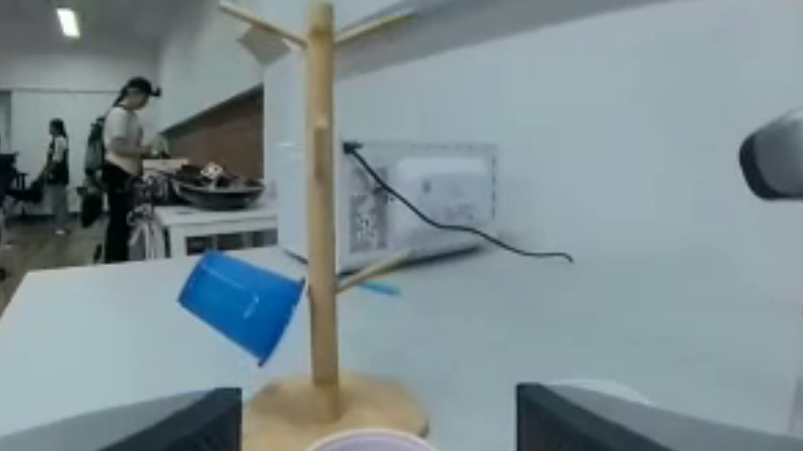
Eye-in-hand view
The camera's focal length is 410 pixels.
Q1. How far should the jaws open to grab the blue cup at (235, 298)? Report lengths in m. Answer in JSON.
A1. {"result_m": 0.052}

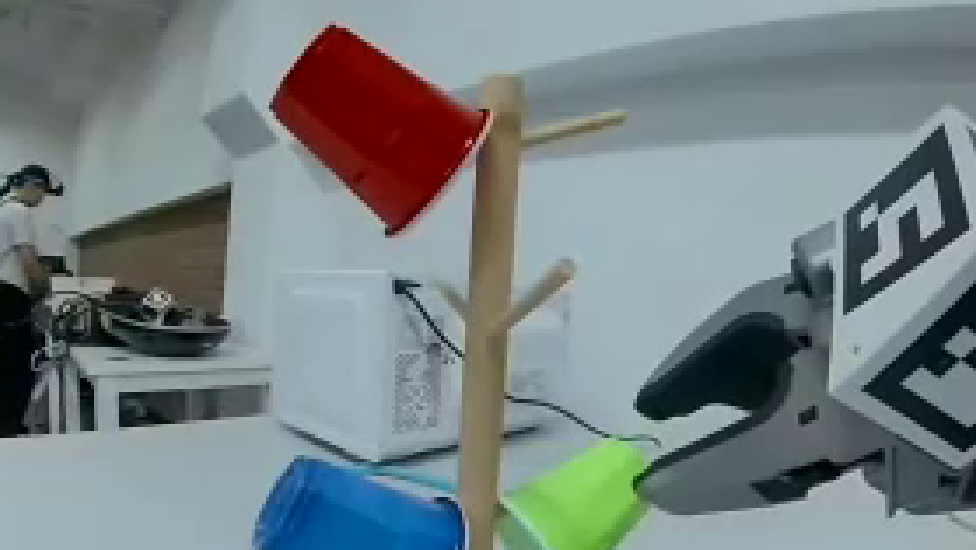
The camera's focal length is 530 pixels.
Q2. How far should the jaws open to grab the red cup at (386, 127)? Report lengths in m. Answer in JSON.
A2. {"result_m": 0.051}

